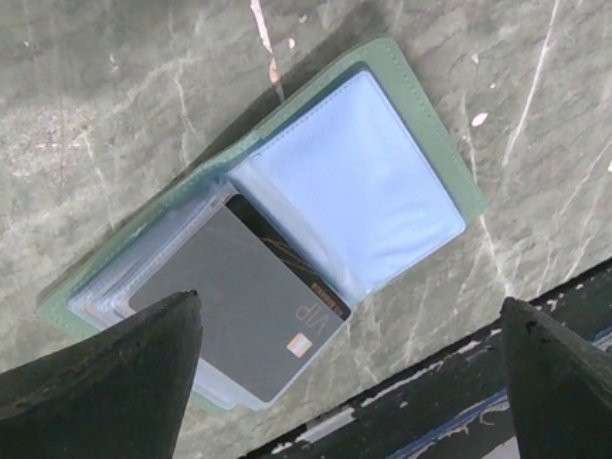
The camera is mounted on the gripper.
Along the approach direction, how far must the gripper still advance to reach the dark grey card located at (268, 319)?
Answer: 4.7 cm
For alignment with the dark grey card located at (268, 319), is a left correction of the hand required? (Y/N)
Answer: Y
